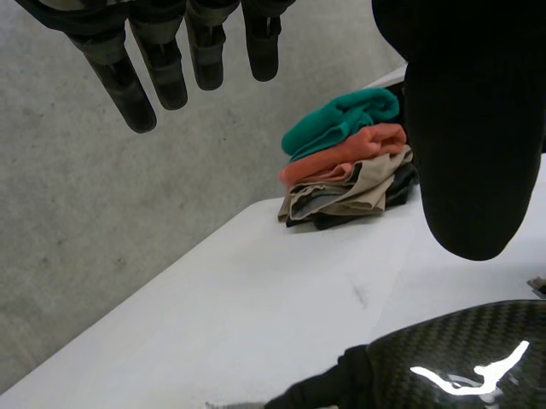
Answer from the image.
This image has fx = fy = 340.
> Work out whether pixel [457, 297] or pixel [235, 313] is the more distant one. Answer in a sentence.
That's pixel [235, 313].
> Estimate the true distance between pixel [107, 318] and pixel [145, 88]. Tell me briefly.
Best guess: 0.52 m.
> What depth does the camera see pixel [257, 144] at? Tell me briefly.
Roughly 1.08 m.
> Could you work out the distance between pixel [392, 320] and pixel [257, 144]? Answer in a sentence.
I'd say 0.82 m.
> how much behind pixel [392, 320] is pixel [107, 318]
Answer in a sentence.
I'd say 0.29 m.
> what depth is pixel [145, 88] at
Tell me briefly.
0.79 m from the camera.
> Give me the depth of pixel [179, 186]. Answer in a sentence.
The depth is 0.84 m.
